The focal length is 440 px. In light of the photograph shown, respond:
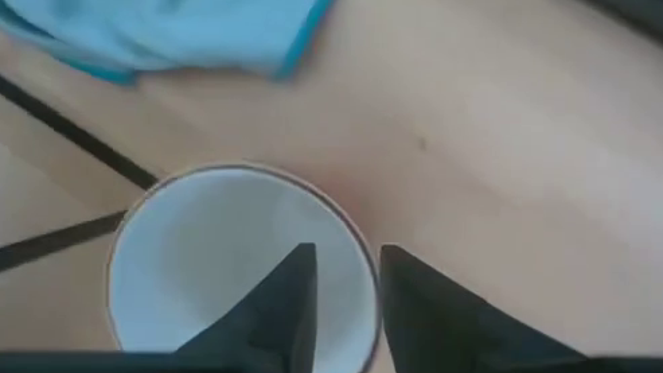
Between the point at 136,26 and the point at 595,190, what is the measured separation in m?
0.256

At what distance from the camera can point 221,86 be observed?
0.824ft

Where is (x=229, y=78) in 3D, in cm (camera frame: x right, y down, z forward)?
(-5.9, -6.1, 25.0)

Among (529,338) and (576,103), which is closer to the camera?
(529,338)

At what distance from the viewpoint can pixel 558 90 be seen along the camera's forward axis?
23.2 centimetres

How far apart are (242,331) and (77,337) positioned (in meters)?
0.273

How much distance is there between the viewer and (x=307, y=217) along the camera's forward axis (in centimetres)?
13.6

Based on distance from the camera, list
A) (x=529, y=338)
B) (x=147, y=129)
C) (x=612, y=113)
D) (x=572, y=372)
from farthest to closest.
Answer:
(x=147, y=129), (x=612, y=113), (x=529, y=338), (x=572, y=372)

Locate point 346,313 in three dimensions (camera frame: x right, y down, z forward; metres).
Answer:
(0.004, 0.039, 0.135)

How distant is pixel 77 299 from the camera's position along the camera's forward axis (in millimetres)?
273

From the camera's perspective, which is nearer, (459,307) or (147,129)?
(459,307)

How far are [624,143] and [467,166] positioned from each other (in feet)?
0.254

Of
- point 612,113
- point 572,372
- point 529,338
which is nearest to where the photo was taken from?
point 572,372

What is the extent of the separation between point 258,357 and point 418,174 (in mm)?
197

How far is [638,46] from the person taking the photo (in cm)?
22.7

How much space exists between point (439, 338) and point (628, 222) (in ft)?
0.697

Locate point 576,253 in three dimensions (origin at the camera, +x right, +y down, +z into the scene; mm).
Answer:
(130, 36, 237)

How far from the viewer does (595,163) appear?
0.765 feet

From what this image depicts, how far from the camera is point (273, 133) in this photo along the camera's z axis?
0.820 feet

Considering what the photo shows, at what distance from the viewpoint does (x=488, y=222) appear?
0.791 feet

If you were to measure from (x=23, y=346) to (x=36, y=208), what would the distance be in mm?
98

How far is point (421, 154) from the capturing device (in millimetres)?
242

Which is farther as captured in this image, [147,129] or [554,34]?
[147,129]
